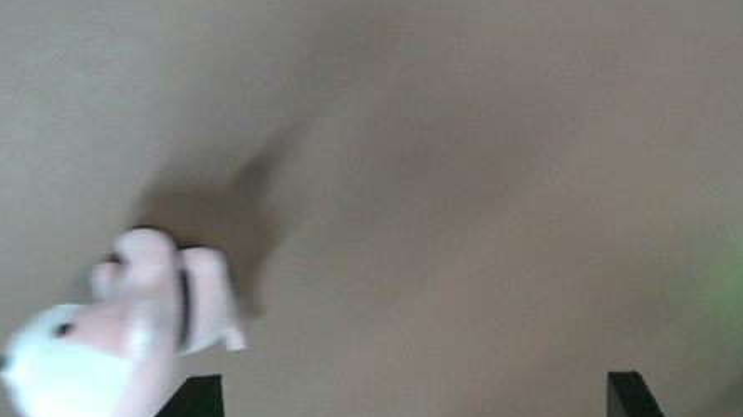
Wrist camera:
How far from the tips of my gripper is the small pale pink-and-white puppy plush? In centimeters, please. Digits only.
39.3
